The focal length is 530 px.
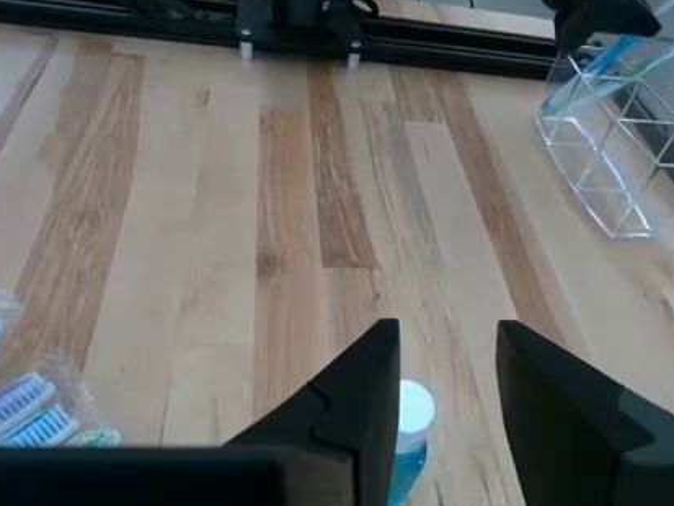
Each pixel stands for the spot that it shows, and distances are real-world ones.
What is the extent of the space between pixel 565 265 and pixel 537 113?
0.220 metres

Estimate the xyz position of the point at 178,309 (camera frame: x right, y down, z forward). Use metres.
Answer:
(-0.093, 0.033, 0.328)

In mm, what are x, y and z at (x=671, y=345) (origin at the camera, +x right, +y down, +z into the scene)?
(237, 66, 351)

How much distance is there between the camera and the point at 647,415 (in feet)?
0.205

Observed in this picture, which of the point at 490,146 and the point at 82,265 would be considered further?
the point at 490,146

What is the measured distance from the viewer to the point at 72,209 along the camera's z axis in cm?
37.2

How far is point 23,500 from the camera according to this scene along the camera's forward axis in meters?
0.039

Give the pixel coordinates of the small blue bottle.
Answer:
(402, 430)

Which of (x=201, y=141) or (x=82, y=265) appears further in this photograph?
(x=201, y=141)

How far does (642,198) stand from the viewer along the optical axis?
1.520 feet

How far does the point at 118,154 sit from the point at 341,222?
0.575 ft

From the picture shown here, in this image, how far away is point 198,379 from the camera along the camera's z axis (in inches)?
11.78

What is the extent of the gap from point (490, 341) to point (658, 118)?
339 millimetres

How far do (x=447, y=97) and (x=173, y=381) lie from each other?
39.1cm

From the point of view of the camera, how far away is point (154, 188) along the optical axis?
39.5 cm

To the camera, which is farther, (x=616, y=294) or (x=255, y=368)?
(x=616, y=294)

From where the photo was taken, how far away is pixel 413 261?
376 millimetres

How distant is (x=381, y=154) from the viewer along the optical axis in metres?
0.458
